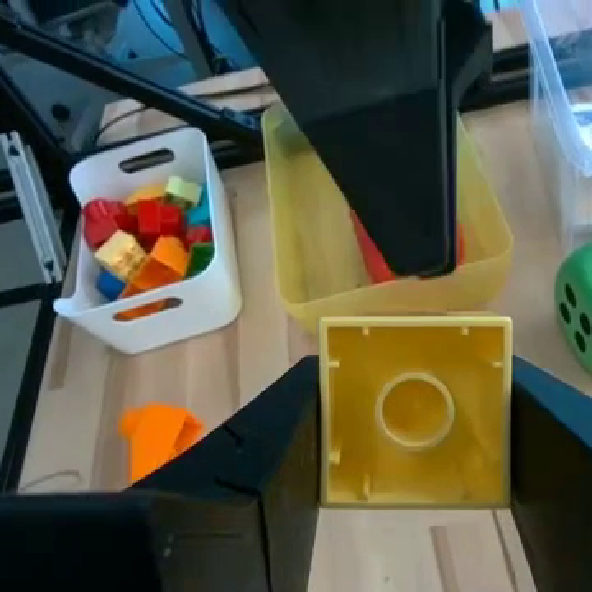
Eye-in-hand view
Depth to the yellow tray at pixel (314, 262), please. approx. 0.507 m
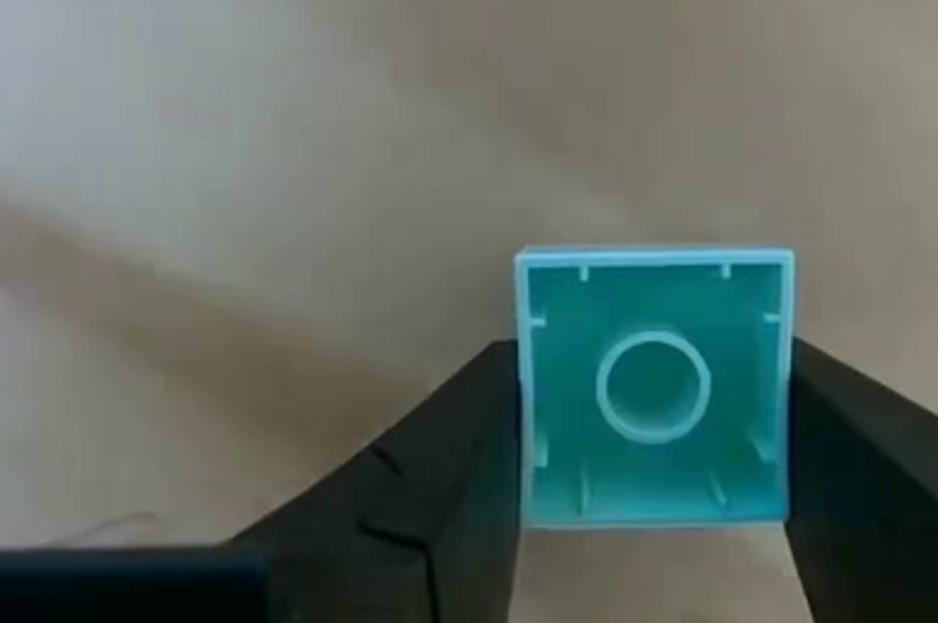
Depth to the small teal plastic block at pixel (654, 324), please. approx. 0.092 m
